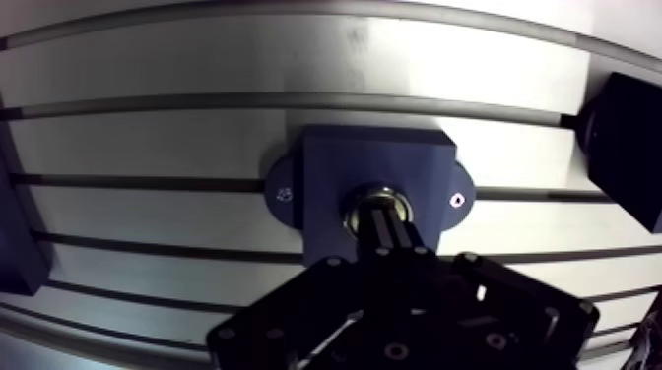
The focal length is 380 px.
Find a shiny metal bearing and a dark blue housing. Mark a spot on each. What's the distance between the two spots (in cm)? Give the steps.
Shiny metal bearing: at (399, 204), depth ≈ 18.0 cm
Dark blue housing: at (325, 172), depth ≈ 18.3 cm
Gap in the image plane ≈ 3.9 cm
Depth gap = 18.3 − 18.0 = 0.3 cm
Straight-line distance = √(gap in the image plane² + depth gap²) = √(3.9² + 0.3²) = 3.9 cm
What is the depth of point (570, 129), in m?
0.192
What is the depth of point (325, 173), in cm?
18.3
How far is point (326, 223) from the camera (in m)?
0.193
